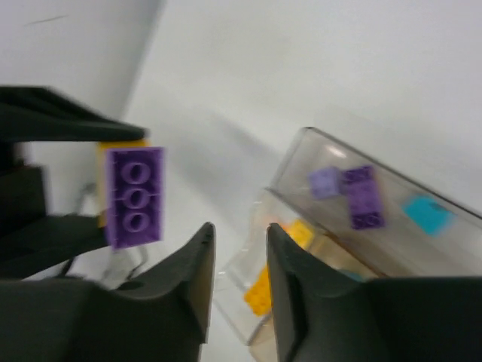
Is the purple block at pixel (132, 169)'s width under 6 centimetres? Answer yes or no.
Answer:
yes
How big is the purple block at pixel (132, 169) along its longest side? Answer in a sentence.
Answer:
The object referred to as the purple block at pixel (132, 169) is roughly 6.1 centimetres long.
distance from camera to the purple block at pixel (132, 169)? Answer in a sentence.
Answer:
Measured from the camera, the purple block at pixel (132, 169) is 17.8 centimetres away.
